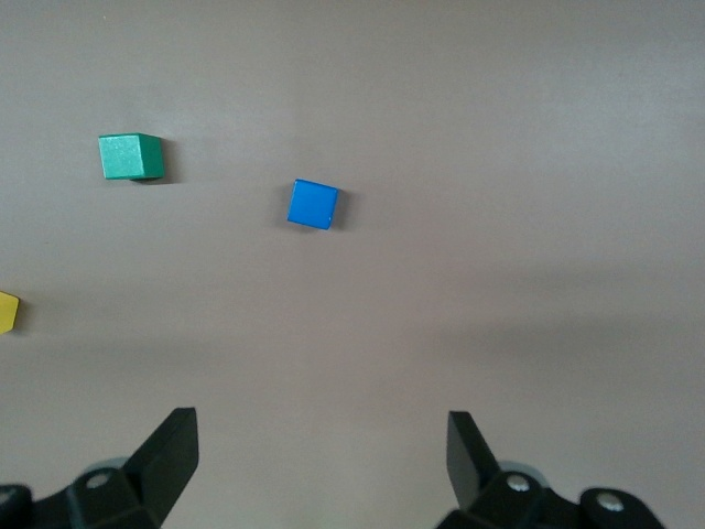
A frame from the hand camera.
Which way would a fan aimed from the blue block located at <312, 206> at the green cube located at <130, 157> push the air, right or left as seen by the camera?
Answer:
left
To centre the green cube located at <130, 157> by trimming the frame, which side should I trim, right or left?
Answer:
right
